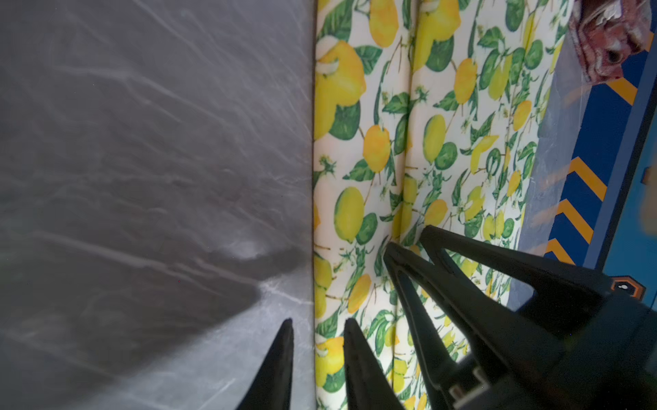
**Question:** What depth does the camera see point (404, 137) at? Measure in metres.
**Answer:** 0.129 metres

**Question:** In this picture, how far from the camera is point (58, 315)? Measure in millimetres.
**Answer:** 68 millimetres

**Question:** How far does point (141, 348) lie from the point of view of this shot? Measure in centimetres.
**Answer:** 8.2 centimetres

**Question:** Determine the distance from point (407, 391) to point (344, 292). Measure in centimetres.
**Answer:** 13.4 centimetres

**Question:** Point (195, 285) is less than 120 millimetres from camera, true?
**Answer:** Yes

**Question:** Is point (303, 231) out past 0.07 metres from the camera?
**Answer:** Yes

